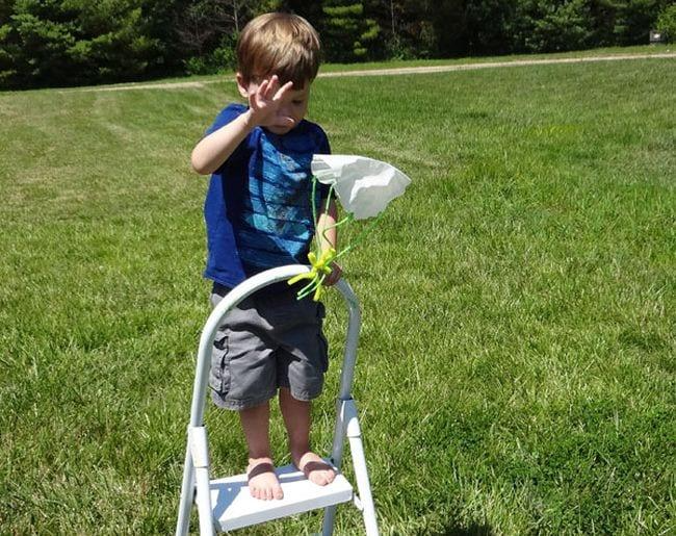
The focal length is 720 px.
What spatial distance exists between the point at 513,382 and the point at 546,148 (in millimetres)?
5419

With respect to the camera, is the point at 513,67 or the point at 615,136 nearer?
the point at 615,136

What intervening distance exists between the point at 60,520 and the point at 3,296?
255 cm

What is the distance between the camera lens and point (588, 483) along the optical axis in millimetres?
2572

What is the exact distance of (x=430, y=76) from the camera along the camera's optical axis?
63.2ft

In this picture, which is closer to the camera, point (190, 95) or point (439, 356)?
point (439, 356)

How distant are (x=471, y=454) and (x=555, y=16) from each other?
1338 inches

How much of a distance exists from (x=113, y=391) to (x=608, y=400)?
2.15 meters

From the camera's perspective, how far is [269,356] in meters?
2.02

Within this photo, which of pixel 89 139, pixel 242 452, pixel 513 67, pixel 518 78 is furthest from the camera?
pixel 513 67

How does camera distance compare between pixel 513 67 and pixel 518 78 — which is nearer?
pixel 518 78

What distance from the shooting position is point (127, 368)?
346 centimetres

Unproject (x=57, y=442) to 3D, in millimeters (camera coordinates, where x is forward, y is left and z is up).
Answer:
(2854, 1110, -692)

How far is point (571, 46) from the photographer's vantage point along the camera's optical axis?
3306 centimetres

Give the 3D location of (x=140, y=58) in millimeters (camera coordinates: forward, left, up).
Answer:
(30609, 8375, 8883)

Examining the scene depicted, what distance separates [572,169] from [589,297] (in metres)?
3.25

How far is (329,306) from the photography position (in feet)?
13.8

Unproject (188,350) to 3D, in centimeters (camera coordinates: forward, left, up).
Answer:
(367, 76, -42)

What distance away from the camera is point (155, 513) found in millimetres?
2467

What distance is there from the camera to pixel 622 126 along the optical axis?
9289 mm

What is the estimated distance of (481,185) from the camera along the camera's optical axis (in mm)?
6598

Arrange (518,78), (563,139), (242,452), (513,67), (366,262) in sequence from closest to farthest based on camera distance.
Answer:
(242,452)
(366,262)
(563,139)
(518,78)
(513,67)

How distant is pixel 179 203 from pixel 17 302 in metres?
3.16
